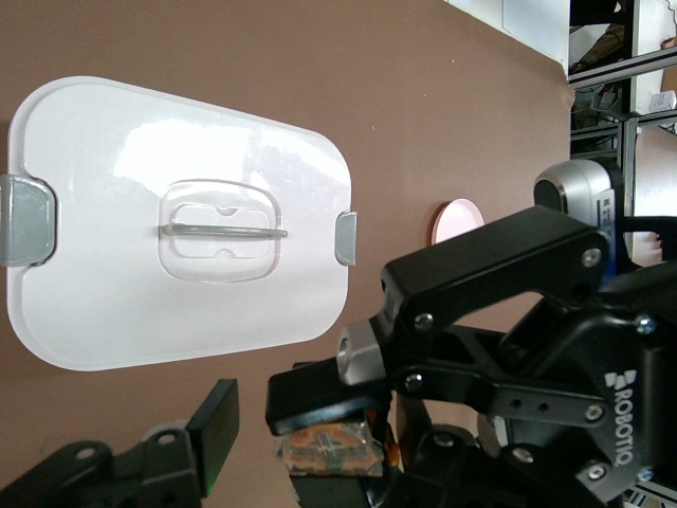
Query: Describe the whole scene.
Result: A white lidded container with grey side clips sits on a brown surface, with a small pink round object to its right. A black robot gripper marked ROBOTIQ reaches in from the lower right, with something in clear, crinkly wrapping near its fingertip. Metal framing and some clutter are visible in the upper right background.
Query: The box at (126, 275) from the spot at pixel (330, 395), distance (mm)? Return JSON.
Result: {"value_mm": 280}
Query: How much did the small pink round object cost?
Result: Can't tell from the photo.
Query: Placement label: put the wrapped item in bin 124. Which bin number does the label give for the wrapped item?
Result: The label gives bin 124.
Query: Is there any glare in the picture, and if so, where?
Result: Yes, there is a bright patch of glare on the upper part of the white lid.
